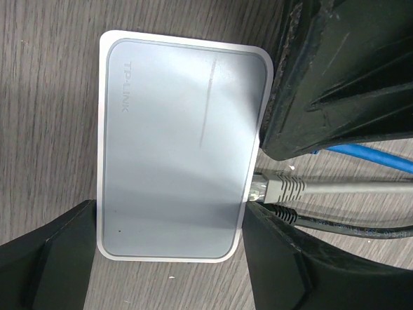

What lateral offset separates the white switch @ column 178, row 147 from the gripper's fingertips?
5 mm to the right
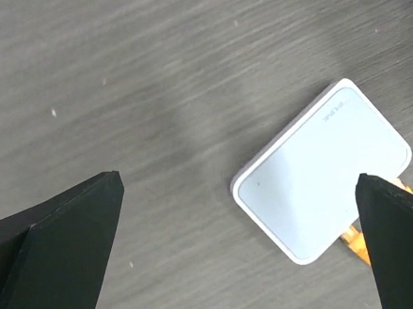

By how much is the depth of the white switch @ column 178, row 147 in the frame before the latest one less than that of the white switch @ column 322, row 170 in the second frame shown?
121 mm
